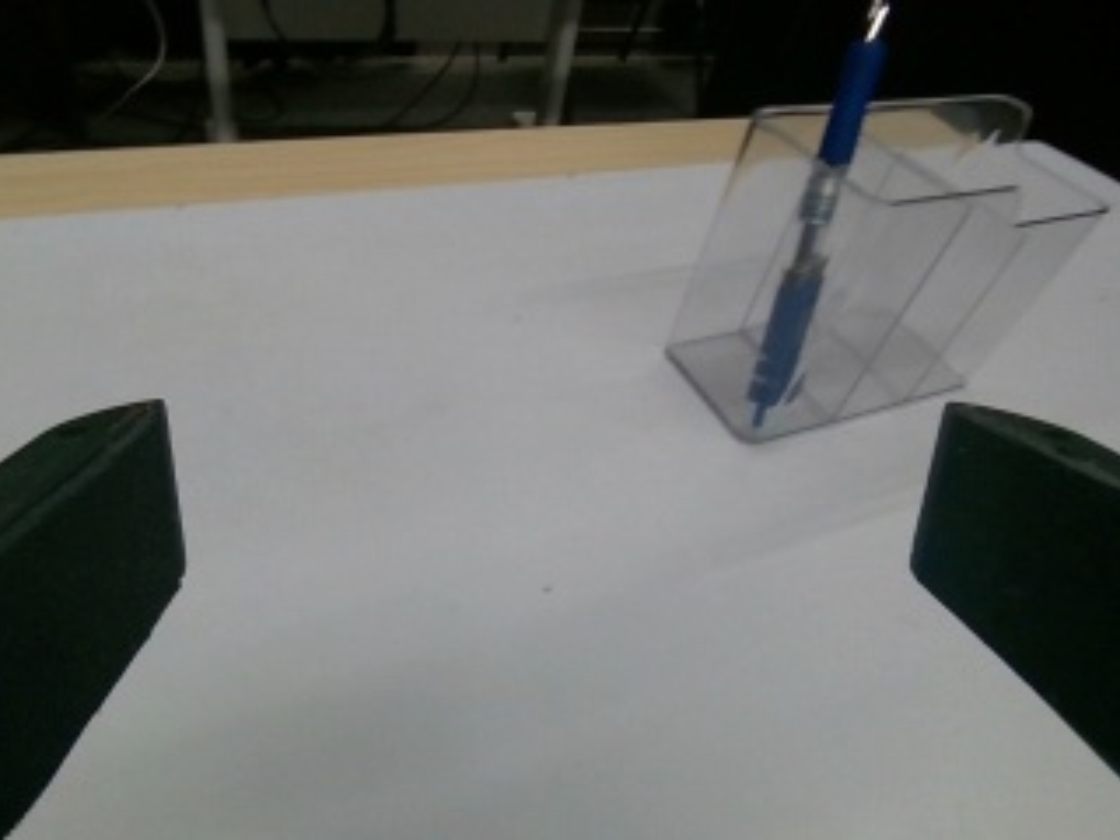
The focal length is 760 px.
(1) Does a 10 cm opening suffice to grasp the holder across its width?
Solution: No.
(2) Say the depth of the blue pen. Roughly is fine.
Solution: 26 cm.
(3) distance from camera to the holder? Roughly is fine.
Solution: 23 cm.
